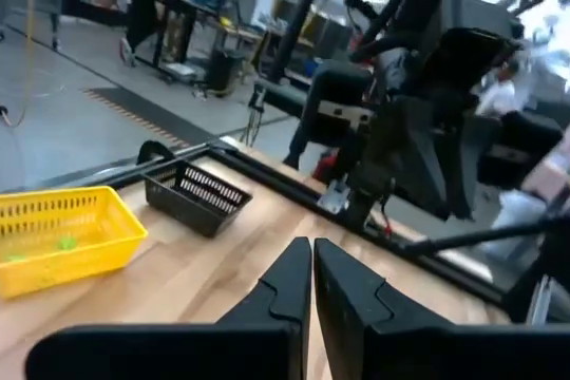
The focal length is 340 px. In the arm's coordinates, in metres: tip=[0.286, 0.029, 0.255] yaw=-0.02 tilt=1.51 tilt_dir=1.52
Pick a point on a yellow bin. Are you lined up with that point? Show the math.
Yellow bin: at (4, 228)
Where the gripper would land if lowered straight down: below the picture
Gap right in the picture: about -0.246 m
Gap up in the picture: about 0.243 m
Picture right, in the arm's axes = (cos(yaw), sin(yaw)) = (cos(-0.02), sin(-0.02)) = (1.000, -0.020)
Picture up, in the arm's axes = (-sin(yaw), cos(yaw)) = (0.020, 1.000)
Move = gap right * picture right + gap up * picture up = -0.246 * (1.000, -0.020) + 0.243 * (0.020, 1.000) = (-0.241, 0.248) m
Target = tip + move = (0.286, 0.029) + (-0.241, 0.248) = (0.045, 0.277) m
Distance to move = sqrt((-0.241)^2 + 0.248^2) = 0.346 m
Lined up (within 0.02 m)? 0.346 >= 0.02, so no
